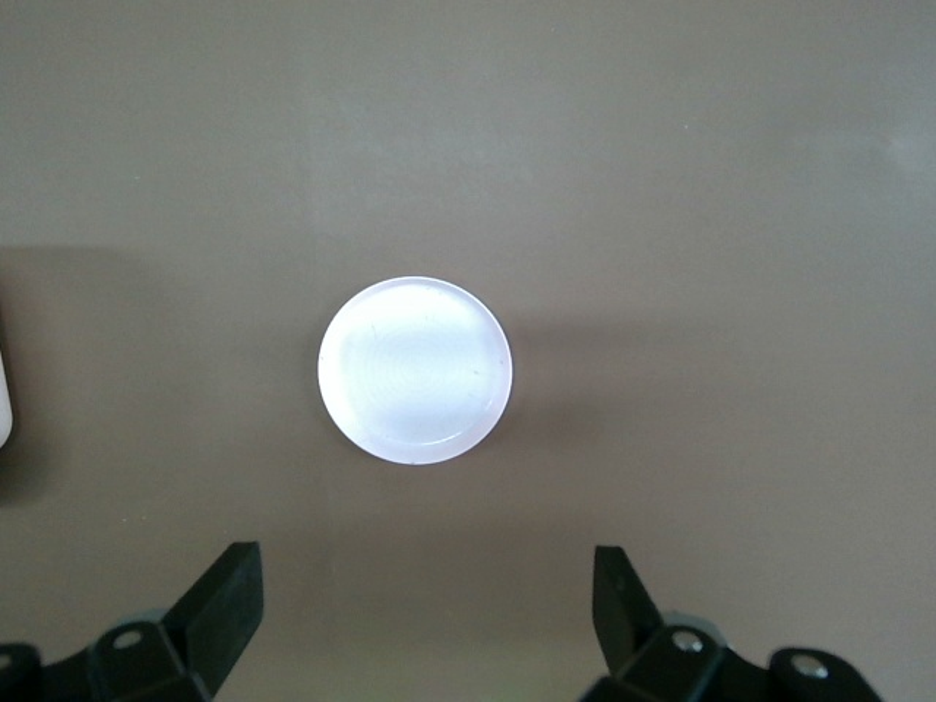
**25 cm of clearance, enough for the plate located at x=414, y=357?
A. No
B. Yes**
B

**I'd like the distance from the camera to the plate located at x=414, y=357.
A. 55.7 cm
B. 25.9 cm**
A

